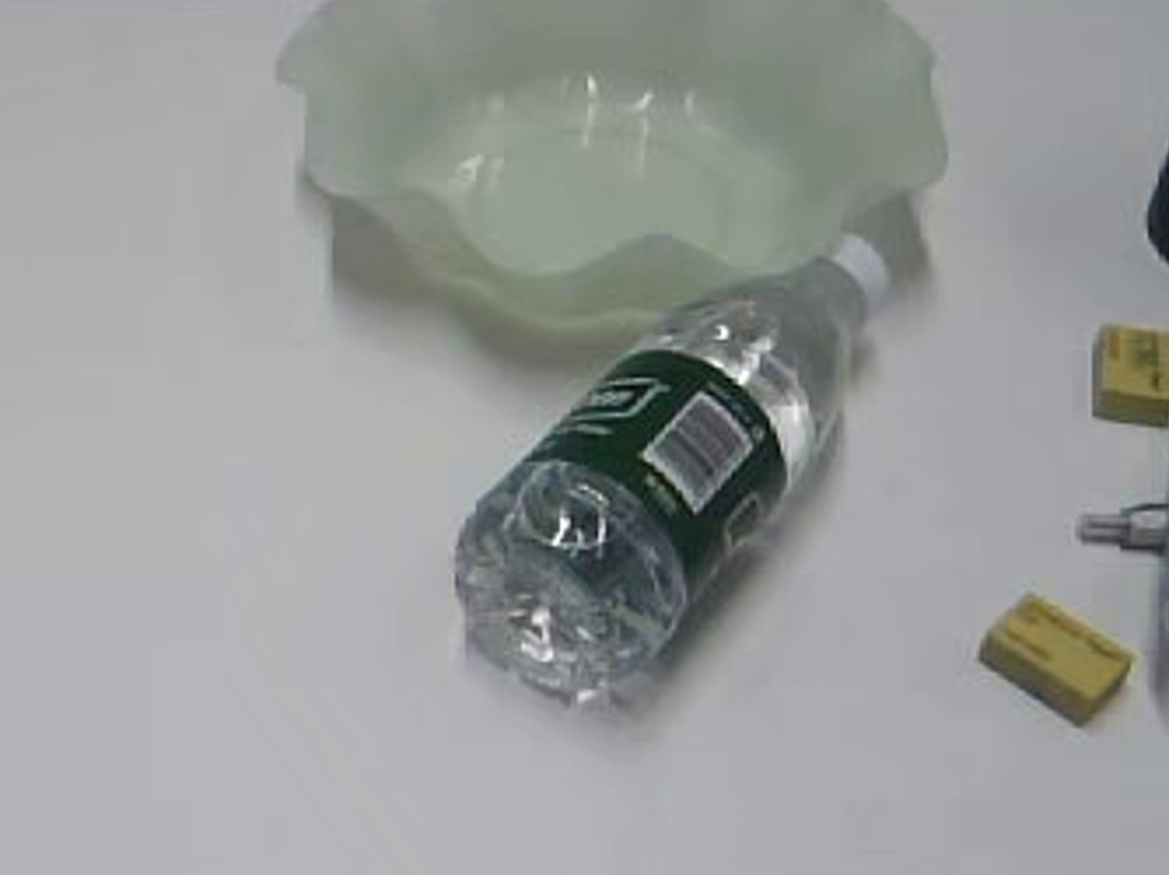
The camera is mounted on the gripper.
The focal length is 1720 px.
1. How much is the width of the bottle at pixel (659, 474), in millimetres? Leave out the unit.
63
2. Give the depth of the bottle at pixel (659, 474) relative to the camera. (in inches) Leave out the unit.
16.6
